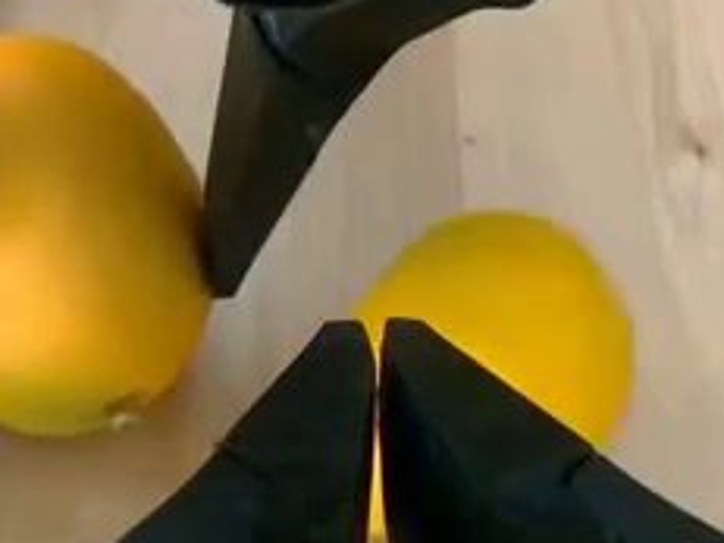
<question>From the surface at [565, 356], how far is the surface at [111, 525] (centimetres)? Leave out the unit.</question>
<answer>8.6</answer>
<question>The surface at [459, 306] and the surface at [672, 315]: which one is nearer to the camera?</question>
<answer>surface at [459, 306]</answer>
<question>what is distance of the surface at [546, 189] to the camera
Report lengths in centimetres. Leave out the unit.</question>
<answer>25.0</answer>
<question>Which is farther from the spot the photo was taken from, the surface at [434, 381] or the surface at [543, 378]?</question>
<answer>surface at [543, 378]</answer>
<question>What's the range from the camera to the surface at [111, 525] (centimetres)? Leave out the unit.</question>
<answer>18.4</answer>
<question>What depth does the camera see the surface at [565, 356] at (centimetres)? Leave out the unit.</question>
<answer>17.1</answer>
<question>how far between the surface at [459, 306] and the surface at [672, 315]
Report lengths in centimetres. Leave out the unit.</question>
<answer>8.3</answer>
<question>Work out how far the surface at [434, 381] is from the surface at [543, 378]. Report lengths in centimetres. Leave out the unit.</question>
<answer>8.0</answer>
